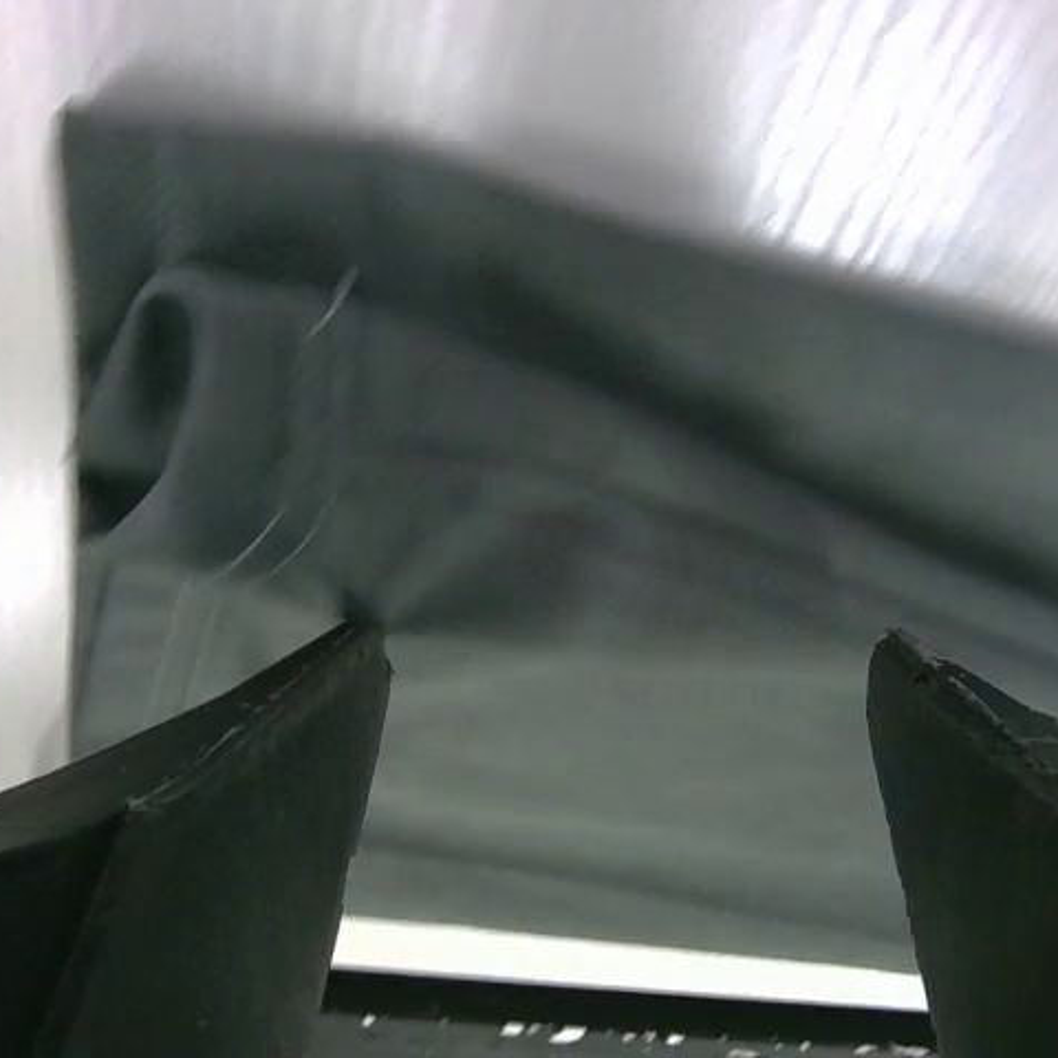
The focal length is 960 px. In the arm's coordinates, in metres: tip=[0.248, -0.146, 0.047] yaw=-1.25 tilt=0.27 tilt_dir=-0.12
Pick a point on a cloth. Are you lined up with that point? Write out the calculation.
Cloth: at (638, 554)
Going straight down, the gripper lands at: (596, 526)
Offset right in the picture ≈ 0.008 m
Offset up in the picture ≈ -0.008 m
Picture right, in the arm's axes = (cos(yaw), sin(yaw)) = (cos(-1.25), sin(-1.25)) = (0.315, -0.949)
Picture up, in the arm's axes = (-sin(yaw), cos(yaw)) = (0.949, 0.315)
Move = offset right × picture right + offset up × picture up = 0.008 × (0.315, -0.949) + (-0.008) × (0.949, 0.315) = (-0.005, -0.010) m
New position = tip + move = (0.248, -0.146) + (-0.005, -0.010) = (0.243, -0.156) m
Distance to move = √((-0.005)² + (-0.010)²) = 0.011 m
Lined up (within 0.02 m)? 0.011 < 0.02, so yes
